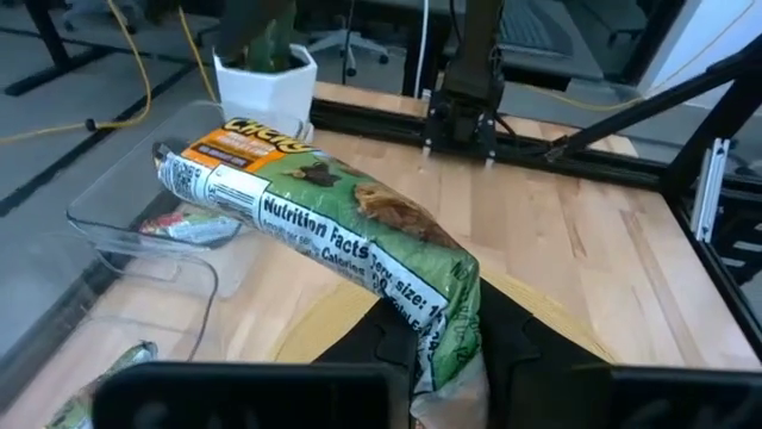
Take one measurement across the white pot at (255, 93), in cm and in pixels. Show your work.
Real size ~ 12.4 cm
Edges: (219, 92), (312, 92)
Size in the image = 312 - 219 = 93 px
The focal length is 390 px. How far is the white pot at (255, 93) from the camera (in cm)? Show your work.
Distance = focal length * real size / size in the image = 390 * 12.4 / 93 = 52.0 cm
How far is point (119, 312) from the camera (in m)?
0.389
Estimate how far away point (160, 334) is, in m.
0.378
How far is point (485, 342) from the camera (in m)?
0.066
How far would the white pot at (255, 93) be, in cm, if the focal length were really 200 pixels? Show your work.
Distance = focal length * real size / size in the image = 200 * 12.4 / 93 = 26.7 cm
